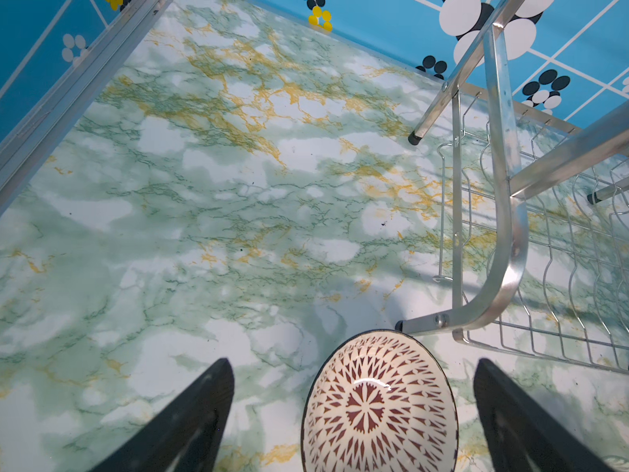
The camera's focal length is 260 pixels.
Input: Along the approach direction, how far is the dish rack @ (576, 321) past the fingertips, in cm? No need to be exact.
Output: Around 18 centimetres.
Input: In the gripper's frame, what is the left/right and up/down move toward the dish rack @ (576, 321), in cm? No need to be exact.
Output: Right: 29 centimetres; down: 17 centimetres.
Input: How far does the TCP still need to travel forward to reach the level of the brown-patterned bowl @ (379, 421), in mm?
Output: Around 66 millimetres.
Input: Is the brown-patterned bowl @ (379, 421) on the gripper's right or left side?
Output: Right.
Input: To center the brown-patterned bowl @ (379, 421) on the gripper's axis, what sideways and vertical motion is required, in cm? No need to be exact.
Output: Right: 3 centimetres; down: 15 centimetres.
